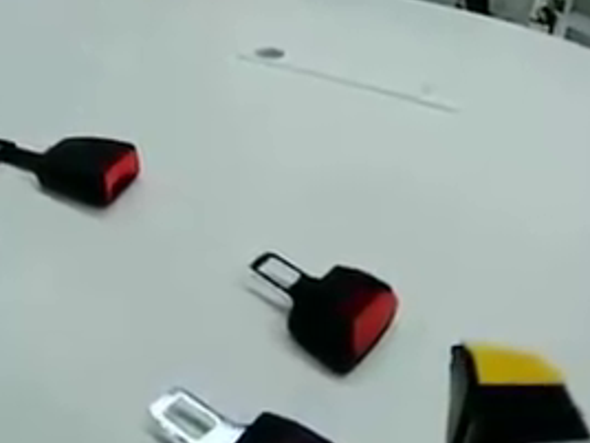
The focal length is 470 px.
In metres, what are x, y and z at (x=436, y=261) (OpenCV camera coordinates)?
(0.100, 0.029, 0.314)

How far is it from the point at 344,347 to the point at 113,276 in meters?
0.14

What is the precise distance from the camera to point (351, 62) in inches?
23.63

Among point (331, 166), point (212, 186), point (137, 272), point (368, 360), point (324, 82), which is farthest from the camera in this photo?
point (324, 82)

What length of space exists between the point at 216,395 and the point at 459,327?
0.486 ft

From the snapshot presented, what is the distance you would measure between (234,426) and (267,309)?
78 millimetres

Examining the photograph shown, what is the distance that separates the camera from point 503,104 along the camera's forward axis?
0.55 metres

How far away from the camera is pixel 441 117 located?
49.3 cm

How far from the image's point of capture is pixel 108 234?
0.963ft

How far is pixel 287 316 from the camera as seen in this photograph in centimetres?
26.3

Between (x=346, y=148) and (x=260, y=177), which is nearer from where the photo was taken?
(x=260, y=177)

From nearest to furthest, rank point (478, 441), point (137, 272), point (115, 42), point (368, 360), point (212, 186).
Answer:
point (478, 441), point (368, 360), point (137, 272), point (212, 186), point (115, 42)

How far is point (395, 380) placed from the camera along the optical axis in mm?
238

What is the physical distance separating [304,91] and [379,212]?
0.22 metres

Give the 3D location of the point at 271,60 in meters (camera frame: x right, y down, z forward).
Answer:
(-0.025, -0.205, 0.574)

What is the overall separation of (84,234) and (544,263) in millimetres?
336

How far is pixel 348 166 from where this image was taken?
0.39 metres

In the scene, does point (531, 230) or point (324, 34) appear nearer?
point (531, 230)

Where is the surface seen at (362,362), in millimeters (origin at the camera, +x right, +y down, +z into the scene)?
(39, 76, 245)

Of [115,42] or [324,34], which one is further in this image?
[324,34]

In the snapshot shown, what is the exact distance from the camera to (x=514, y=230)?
351 mm

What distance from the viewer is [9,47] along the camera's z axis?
0.56 meters

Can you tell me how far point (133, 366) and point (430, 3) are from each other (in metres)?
1.06
